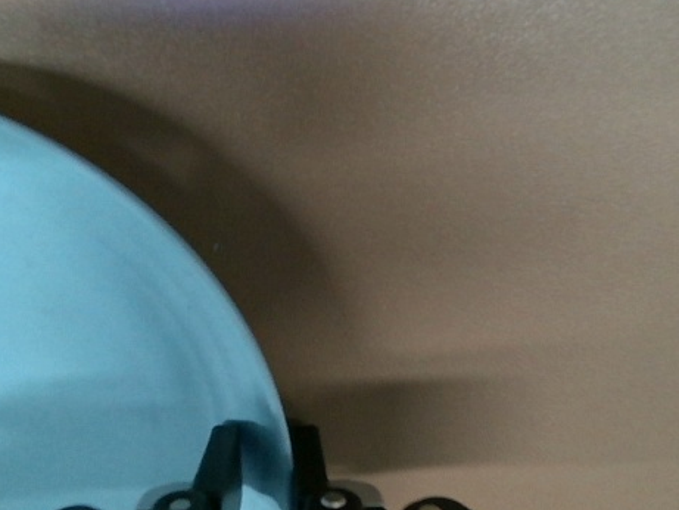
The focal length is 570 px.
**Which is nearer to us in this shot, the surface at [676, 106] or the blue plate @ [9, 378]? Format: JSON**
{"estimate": "surface at [676, 106]"}

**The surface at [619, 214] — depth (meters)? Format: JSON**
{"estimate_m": 0.135}

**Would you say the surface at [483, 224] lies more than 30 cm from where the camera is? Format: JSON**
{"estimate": false}

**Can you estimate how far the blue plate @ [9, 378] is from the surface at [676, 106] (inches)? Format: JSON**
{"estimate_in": 6.9}

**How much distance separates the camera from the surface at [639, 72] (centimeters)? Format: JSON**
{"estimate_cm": 12.3}

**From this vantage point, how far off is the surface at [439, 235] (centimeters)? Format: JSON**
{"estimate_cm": 13.7}

